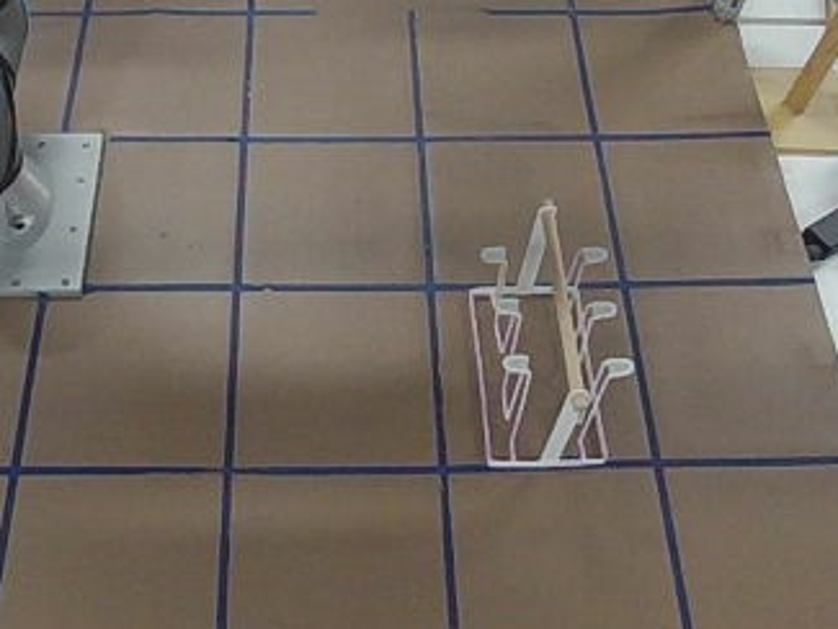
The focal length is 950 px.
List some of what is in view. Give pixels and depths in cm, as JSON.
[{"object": "wooden mug tree stand", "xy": [818, 104], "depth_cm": 140.3}, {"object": "white wire cup rack", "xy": [542, 382], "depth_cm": 111.2}]
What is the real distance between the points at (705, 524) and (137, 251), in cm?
74.7
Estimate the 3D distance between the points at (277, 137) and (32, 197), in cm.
34.0
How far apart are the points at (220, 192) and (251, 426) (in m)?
0.343
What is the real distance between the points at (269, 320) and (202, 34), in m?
0.500
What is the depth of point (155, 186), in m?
1.262
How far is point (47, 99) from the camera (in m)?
1.340
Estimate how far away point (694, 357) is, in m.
1.128
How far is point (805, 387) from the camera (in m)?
1.108
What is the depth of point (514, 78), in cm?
135.5
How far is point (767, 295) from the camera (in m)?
1.166
